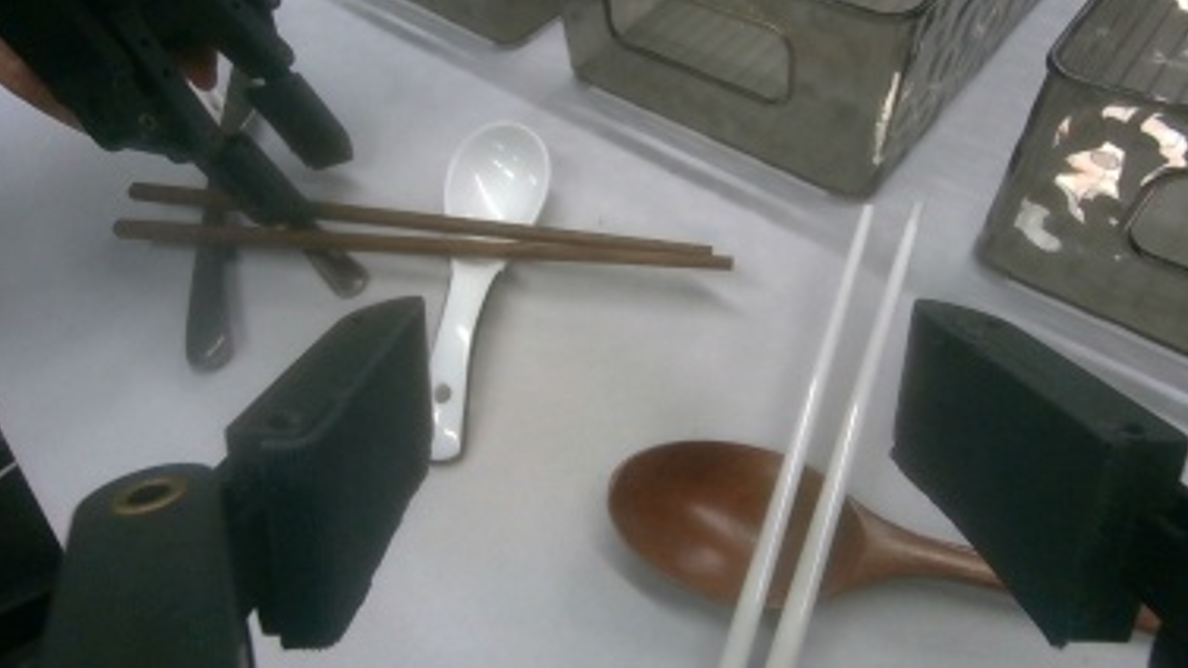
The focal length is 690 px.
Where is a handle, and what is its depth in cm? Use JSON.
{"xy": [474, 272], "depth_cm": 24.2}
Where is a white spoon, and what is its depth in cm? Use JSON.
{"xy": [496, 184], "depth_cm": 26.8}
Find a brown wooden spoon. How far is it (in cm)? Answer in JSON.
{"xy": [691, 486], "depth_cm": 18.0}
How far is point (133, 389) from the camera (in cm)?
24.7
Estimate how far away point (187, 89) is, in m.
0.225
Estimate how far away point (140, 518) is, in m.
0.059
